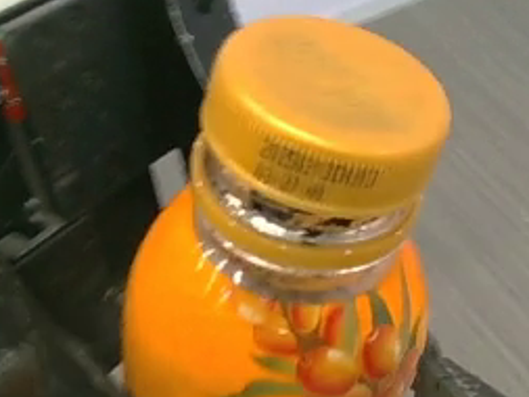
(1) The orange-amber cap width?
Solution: Approximately 36 mm.
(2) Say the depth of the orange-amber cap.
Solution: 119 mm.
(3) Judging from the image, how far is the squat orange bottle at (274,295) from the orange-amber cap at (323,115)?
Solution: I'd say 34 mm.
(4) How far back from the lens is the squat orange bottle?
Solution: That's 139 mm.
